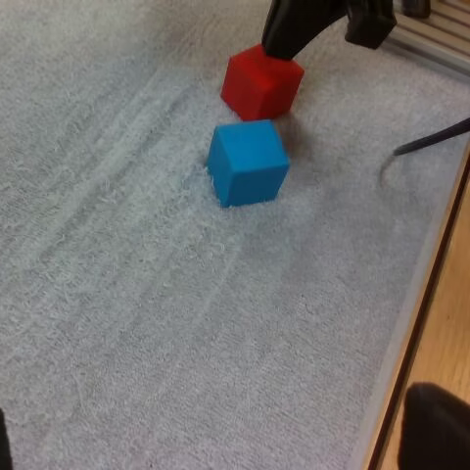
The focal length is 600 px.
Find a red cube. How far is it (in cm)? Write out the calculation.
Position in the image: (261, 82)
Endpoints: (226, 71), (293, 100)
Size in the image = √((293 - 226)² + (100 - 71)²) = 73 px
Actual size ≈ 5.4 cm
Depth = focal length · actual size / size in the image = 600 · 5.4 / 73 = 44.4 cm
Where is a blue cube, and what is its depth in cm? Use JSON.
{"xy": [247, 162], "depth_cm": 37.5}
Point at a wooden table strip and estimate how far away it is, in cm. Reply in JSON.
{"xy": [441, 322], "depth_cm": 36.7}
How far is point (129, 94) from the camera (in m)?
0.448
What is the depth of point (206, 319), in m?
0.354
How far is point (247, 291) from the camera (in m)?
0.367
